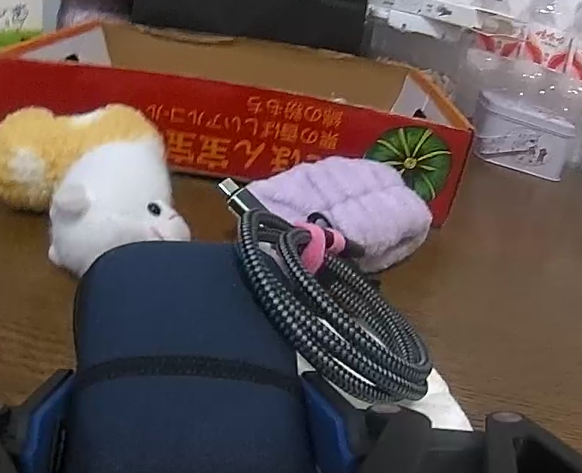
Roughly how much farther back than the spot at pixel (x=346, y=456) is the spot at pixel (x=350, y=180), in centimetres? Reply in plain English.
Taking the spot at pixel (x=346, y=456) as the reference, the spot at pixel (x=350, y=180) is farther away by 19.0cm.

Give the depth of the spot at pixel (x=142, y=276) relative to the camera. In centimetres, please. Reply in plain English.
The spot at pixel (x=142, y=276) lies at roughly 15.1cm from the camera.

I'm trying to figure out if the spot at pixel (x=395, y=173) or the spot at pixel (x=549, y=224) is closer to the camera. Which? Reply in plain English.
Between the spot at pixel (x=395, y=173) and the spot at pixel (x=549, y=224), the lens is nearest to the spot at pixel (x=395, y=173).

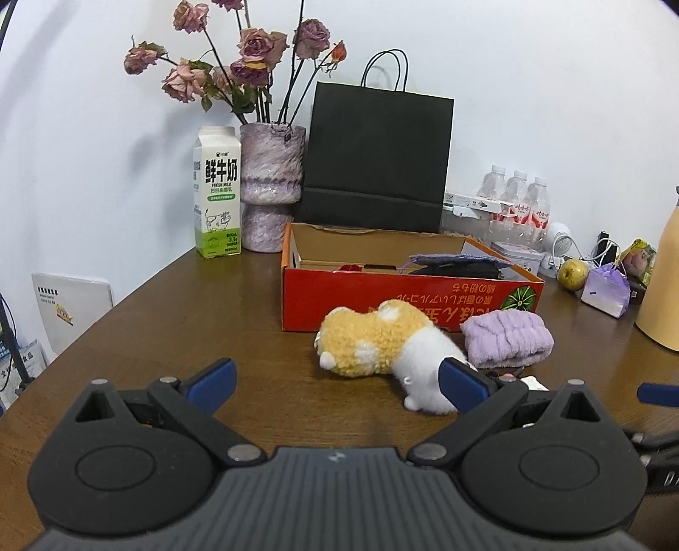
Roughly how much farther back than the spot at pixel (x=399, y=516) is the spot at pixel (x=322, y=141), in centimetres? Reply in plain English.
Taking the spot at pixel (x=399, y=516) as the reference, the spot at pixel (x=322, y=141) is farther away by 47.4cm.

Give the depth of the spot at pixel (x=509, y=432) relative to the camera. In centimetres, please. Reply in plain English.
The spot at pixel (x=509, y=432) lies at roughly 6.0cm from the camera.

I'm trying to figure out if the spot at pixel (x=148, y=228) or the spot at pixel (x=319, y=164) is closer to the camera. Which? Reply in plain English.
Between the spot at pixel (x=148, y=228) and the spot at pixel (x=319, y=164), the lens is nearest to the spot at pixel (x=319, y=164).

